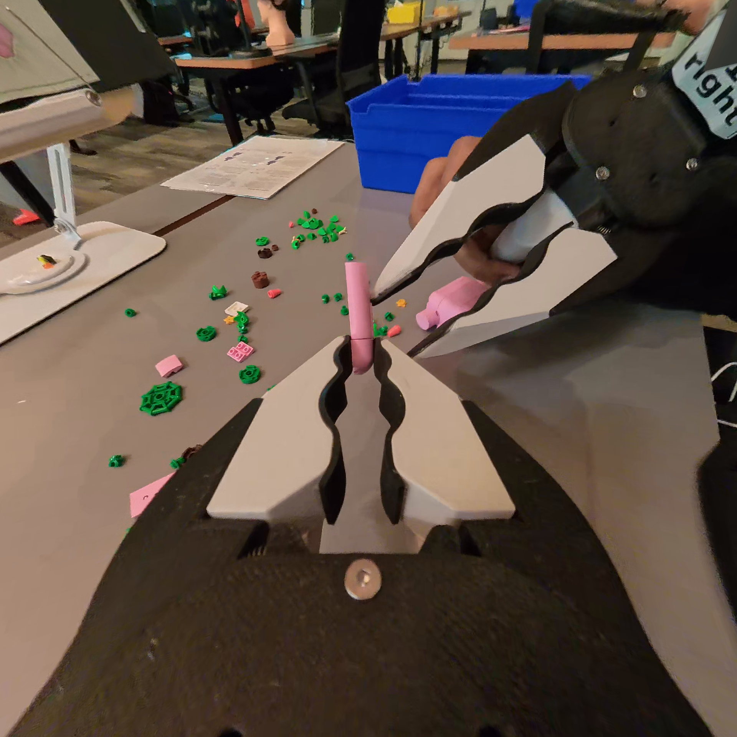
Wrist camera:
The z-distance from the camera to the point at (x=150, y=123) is 3848 mm.
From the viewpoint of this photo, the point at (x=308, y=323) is 285 mm away.
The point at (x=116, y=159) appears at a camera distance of 2955 mm.
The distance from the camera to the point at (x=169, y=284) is 335 mm.
